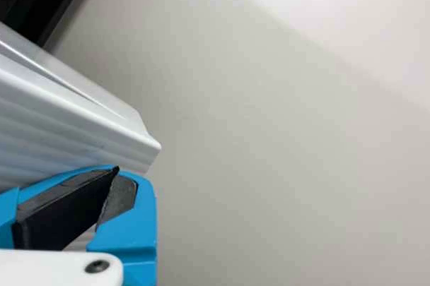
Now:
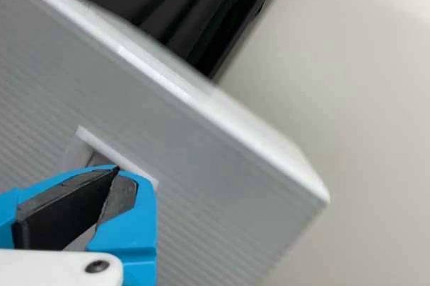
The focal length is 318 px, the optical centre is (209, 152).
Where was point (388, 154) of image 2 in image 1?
[234, 116]
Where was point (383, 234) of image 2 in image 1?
[234, 193]
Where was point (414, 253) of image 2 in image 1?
[261, 206]
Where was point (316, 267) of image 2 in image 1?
[176, 236]
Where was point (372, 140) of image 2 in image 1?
[220, 103]
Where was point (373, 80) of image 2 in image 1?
[218, 43]
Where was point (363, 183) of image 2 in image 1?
[214, 145]
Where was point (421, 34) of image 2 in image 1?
[257, 0]
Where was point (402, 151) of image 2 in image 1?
[246, 112]
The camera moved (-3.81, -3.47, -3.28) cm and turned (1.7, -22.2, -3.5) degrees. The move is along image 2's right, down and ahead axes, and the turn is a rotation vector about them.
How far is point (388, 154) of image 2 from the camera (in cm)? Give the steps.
In image 1: (234, 116)
Lens distortion: small
Without the rotation = (234, 116) rotated by (-1.7, 22.2, 3.5) degrees = (371, 128)
Shift in y = 128 - 154 = -26 px
Pixels from centre = 128 - 152 = -24 px
Depth = (focal length * move down - pixels from centre * move ahead) / shift = (318 * (-3.47) - (-24) * (-3.28)) / (-26) = (-1103.46 - 78.72) / (-26) = -1182.18 / (-26) = 45.5 cm
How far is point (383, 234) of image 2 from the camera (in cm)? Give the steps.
In image 1: (234, 193)
Lens distortion: small
Without the rotation = (234, 193) rotated by (-1.7, 22.2, 3.5) degrees = (366, 214)
Shift in y = 214 - 234 = -20 px
Pixels from centre = 214 - 152 = 62 px
Depth = (focal length * move down - pixels from centre * move ahead) / shift = (318 * (-3.47) - 62 * (-3.28)) / (-20) = (-1103.46 - (-203.36)) / (-20) = -900.1 / (-20) = 45.0 cm
